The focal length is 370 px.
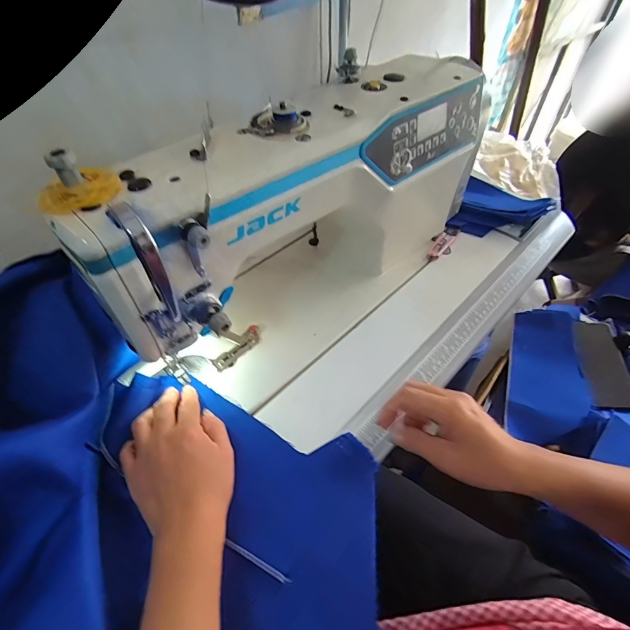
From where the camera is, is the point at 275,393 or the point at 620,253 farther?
the point at 620,253

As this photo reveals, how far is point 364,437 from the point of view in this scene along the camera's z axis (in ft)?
1.24

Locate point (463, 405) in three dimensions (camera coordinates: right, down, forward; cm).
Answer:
(12.7, 7.7, 31.3)

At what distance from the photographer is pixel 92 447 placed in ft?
1.11

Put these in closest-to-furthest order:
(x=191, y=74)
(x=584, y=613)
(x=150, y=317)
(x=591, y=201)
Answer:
(x=150, y=317) < (x=584, y=613) < (x=191, y=74) < (x=591, y=201)

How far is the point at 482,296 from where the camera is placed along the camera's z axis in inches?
19.94

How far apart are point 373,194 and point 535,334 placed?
501 millimetres

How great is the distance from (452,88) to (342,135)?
6.26 inches

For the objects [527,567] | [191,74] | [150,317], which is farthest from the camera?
[191,74]

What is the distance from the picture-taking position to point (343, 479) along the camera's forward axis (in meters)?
0.35

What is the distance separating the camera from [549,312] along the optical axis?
0.71m

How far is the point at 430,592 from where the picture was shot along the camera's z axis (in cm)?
43.8

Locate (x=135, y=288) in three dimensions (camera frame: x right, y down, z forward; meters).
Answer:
(-0.130, -0.019, 0.266)

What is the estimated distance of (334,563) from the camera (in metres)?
0.32

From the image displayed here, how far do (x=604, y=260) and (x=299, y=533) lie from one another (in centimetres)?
130.8

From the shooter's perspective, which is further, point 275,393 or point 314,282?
point 314,282

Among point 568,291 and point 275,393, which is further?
point 568,291

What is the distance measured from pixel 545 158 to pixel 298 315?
876 mm

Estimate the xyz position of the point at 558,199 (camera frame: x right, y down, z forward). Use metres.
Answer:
(0.587, -0.279, 0.886)

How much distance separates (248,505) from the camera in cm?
32.2

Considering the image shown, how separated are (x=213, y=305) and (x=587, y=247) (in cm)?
129.1

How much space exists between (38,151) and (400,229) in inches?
22.91

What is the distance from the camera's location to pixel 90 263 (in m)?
0.24
